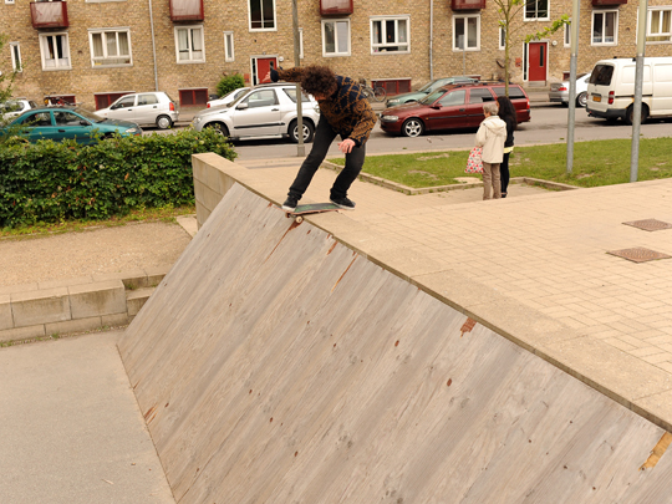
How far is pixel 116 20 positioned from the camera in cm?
3554

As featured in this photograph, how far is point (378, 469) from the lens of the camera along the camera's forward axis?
12.1ft

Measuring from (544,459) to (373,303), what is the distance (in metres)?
1.69

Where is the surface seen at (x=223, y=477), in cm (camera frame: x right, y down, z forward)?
(-71, 142, 472)

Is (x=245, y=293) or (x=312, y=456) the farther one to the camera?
(x=245, y=293)

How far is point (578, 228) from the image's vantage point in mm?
6972

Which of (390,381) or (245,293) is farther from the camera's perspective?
(245,293)

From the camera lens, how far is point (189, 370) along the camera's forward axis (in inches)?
239

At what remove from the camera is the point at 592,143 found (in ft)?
50.8

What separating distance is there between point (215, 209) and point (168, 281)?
0.98 metres

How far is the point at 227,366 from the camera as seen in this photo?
5.57 m

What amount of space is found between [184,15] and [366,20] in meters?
8.86

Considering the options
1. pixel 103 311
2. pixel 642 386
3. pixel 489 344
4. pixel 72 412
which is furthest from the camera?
pixel 103 311

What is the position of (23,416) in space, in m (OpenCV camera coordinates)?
(-2.69, 1.41, 6.41)

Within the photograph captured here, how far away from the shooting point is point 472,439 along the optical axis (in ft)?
11.1

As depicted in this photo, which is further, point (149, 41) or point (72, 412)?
point (149, 41)

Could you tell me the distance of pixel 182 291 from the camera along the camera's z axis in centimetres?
733

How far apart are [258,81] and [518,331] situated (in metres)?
35.2

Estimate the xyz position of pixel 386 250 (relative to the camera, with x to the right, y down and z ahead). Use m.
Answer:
(0.33, -0.01, 5.00)

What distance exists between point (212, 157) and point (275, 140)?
11.7 metres

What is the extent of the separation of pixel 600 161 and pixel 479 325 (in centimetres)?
978

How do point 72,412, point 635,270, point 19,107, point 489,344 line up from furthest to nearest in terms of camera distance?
point 19,107 → point 72,412 → point 635,270 → point 489,344

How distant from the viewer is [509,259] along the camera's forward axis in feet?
19.1
